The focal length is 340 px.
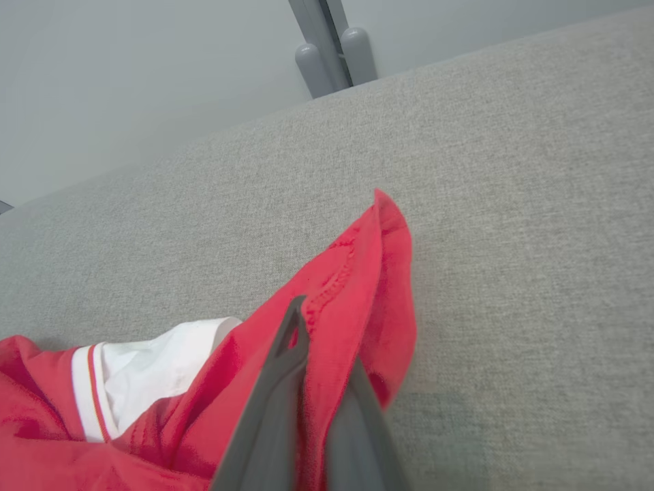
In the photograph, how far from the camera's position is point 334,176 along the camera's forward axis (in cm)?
21.1

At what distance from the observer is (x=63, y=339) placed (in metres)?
0.223

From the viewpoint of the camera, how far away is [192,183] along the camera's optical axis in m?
0.265

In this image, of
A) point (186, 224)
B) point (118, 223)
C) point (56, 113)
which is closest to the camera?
point (186, 224)

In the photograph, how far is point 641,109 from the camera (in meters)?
0.168

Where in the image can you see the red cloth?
(360,294)

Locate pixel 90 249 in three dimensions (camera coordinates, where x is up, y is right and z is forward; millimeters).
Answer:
(-3, -197, 267)

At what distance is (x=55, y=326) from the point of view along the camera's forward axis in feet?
0.764

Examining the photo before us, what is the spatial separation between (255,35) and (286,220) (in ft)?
1.392

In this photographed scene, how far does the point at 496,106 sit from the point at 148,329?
243 mm

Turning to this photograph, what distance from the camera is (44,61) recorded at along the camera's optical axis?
524mm

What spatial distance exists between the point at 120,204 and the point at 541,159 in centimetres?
31.0

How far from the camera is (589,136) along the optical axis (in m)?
0.169

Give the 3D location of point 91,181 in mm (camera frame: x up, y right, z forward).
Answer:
(68, -248, 342)

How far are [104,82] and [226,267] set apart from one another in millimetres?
563

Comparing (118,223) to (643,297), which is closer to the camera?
(643,297)

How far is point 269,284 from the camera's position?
185 mm

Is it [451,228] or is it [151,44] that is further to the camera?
[151,44]
